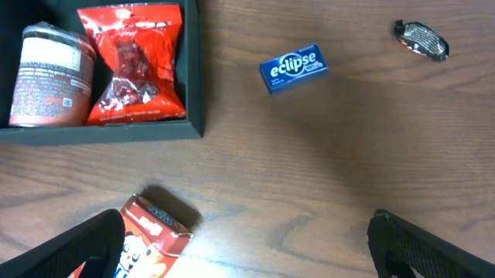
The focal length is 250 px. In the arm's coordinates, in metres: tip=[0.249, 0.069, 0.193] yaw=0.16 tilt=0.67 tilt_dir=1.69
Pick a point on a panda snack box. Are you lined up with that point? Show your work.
Panda snack box: at (158, 238)
Spot straight below the gripper: (240, 208)
Gap right in the image ≈ -0.079 m
Gap up in the image ≈ -0.027 m
Image right, in the arm's axes = (cos(yaw), sin(yaw)) = (cos(0.16), sin(0.16)) = (0.987, 0.159)
Image up, in the arm's axes = (-sin(yaw), cos(yaw)) = (-0.159, 0.987)
Move = gap right · image right + gap up · image up = -0.079 · (0.987, 0.159) + (-0.027) · (-0.159, 0.987) = (-0.074, -0.039) m
Goal = tip + move = (0.249, 0.069) + (-0.074, -0.039) = (0.175, 0.030) m
Distance to move = √((-0.074)² + (-0.039)²) = 0.084 m
Lined up (within 0.02 m)? 0.084 ≥ 0.02, so no
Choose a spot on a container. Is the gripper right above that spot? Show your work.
Container: at (52, 91)
Spot straight below the gripper: (240, 208)
Gap right in the image ≈ -0.186 m
Gap up in the image ≈ 0.111 m
Image right, in the arm's axes = (cos(yaw), sin(yaw)) = (cos(0.16), sin(0.16)) = (0.987, 0.159)
Image up, in the arm's axes = (-sin(yaw), cos(yaw)) = (-0.159, 0.987)
Move = gap right · image right + gap up · image up = -0.186 · (0.987, 0.159) + 0.111 · (-0.159, 0.987) = (-0.201, 0.080) m
Goal = tip + move = (0.249, 0.069) + (-0.201, 0.080) = (0.048, 0.149) m
Distance to move = √((-0.201)² + 0.080²) = 0.216 m
Lined up (within 0.02 m)? 0.216 ≥ 0.02, so no
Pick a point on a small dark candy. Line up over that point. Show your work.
Small dark candy: at (420, 38)
Spot straight below the gripper: (240, 208)
Gap right in the image ≈ 0.230 m
Gap up in the image ≈ 0.213 m
Image right, in the arm's axes = (cos(yaw), sin(yaw)) = (cos(0.16), sin(0.16)) = (0.987, 0.159)
Image up, in the arm's axes = (-sin(yaw), cos(yaw)) = (-0.159, 0.987)
Move = gap right · image right + gap up · image up = 0.230 · (0.987, 0.159) + 0.213 · (-0.159, 0.987) = (0.193, 0.247) m
Goal = tip + move = (0.249, 0.069) + (0.193, 0.247) = (0.442, 0.316) m
Distance to move = √(0.193² + 0.247²) = 0.313 m
Lined up to begin with (within 0.02 m)? 0.313 ≥ 0.02, so no
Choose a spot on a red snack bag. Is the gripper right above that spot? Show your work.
Red snack bag: at (133, 31)
Spot straight below the gripper: (240, 208)
Gap right in the image ≈ -0.124 m
Gap up in the image ≈ 0.195 m
Image right, in the arm's axes = (cos(yaw), sin(yaw)) = (cos(0.16), sin(0.16)) = (0.987, 0.159)
Image up, in the arm's axes = (-sin(yaw), cos(yaw)) = (-0.159, 0.987)
Move = gap right · image right + gap up · image up = -0.124 · (0.987, 0.159) + 0.195 · (-0.159, 0.987) = (-0.153, 0.173) m
Goal = tip + move = (0.249, 0.069) + (-0.153, 0.173) = (0.096, 0.242) m
Distance to move = √((-0.153)² + 0.173²) = 0.231 m
Lined up (within 0.02 m)? 0.231 ≥ 0.02, so no
